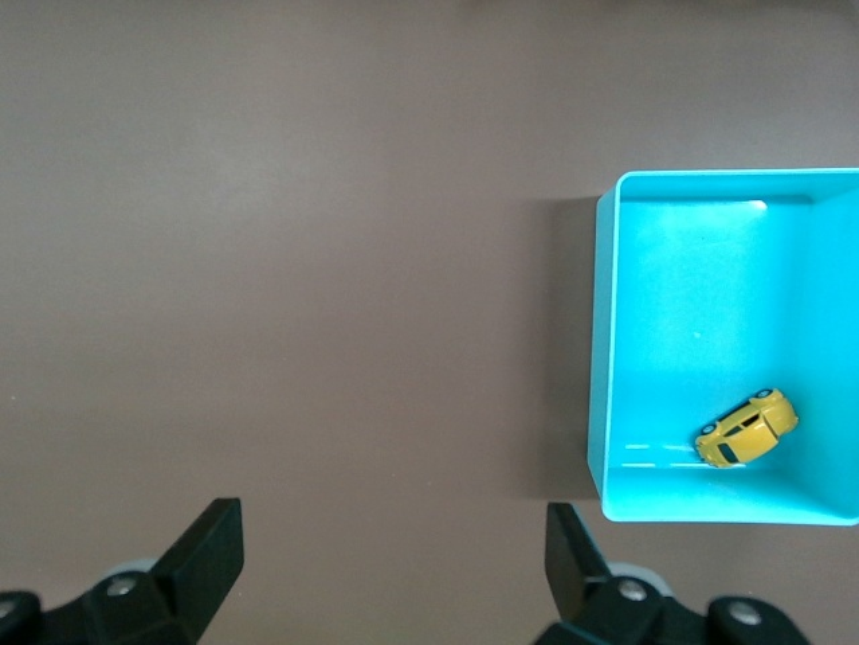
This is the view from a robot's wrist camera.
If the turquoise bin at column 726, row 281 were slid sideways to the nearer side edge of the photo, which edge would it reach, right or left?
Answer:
Right
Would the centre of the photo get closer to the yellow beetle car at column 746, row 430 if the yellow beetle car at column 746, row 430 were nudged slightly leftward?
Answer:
Yes
